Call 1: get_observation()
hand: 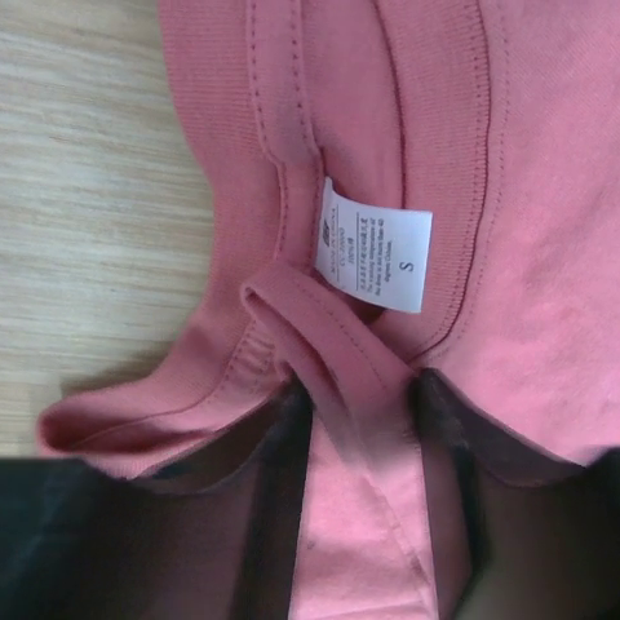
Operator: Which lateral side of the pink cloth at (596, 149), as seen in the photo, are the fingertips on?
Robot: left
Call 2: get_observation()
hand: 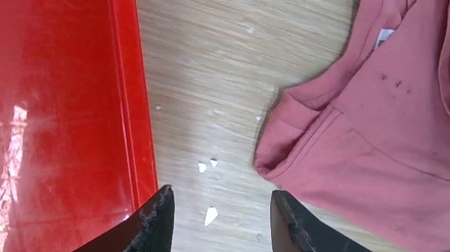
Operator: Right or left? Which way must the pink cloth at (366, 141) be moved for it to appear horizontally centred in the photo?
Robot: left
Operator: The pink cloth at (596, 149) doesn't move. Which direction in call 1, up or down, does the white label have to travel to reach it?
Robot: up
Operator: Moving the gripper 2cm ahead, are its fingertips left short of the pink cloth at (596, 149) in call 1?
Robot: Yes.
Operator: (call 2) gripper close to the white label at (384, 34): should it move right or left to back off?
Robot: left
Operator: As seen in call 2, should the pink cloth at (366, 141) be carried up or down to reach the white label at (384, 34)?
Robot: up
